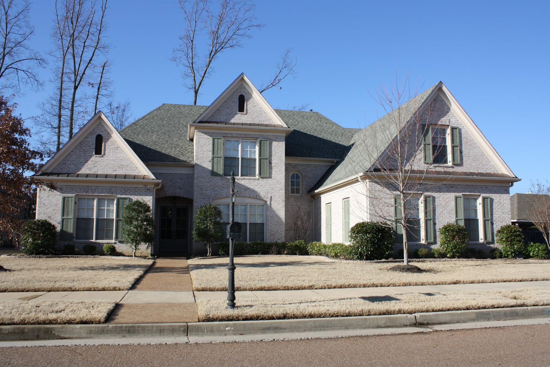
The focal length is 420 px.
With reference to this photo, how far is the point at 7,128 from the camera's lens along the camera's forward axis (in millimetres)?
12391

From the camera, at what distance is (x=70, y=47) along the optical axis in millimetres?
29594

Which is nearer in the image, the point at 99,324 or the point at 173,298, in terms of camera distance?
the point at 99,324

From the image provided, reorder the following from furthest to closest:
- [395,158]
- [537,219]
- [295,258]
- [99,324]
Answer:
[537,219] → [295,258] → [395,158] → [99,324]

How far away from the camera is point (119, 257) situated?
16.4 metres

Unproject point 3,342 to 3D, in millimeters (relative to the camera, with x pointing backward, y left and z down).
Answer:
(-5836, 3734, 2187)

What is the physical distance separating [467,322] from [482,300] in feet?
3.67

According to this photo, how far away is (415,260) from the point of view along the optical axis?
51.9 ft

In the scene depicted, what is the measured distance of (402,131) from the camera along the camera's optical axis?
55.9 ft

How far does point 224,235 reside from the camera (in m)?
18.8

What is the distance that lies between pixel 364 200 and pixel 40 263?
11975mm

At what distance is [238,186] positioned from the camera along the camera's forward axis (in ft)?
64.7

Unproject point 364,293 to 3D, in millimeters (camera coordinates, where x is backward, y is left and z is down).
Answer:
(-9227, -1944, 2388)

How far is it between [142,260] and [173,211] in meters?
4.71

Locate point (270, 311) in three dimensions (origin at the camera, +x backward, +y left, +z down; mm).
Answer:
(-7055, 70, 2121)

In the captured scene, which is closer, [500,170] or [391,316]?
[391,316]

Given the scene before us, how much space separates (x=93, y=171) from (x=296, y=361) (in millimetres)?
15519

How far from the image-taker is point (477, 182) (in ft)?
60.6

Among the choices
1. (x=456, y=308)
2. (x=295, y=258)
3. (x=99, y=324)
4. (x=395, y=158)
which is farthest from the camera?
(x=295, y=258)

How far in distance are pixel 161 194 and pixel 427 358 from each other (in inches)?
650

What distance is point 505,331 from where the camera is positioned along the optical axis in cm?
672

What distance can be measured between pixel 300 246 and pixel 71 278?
10857mm
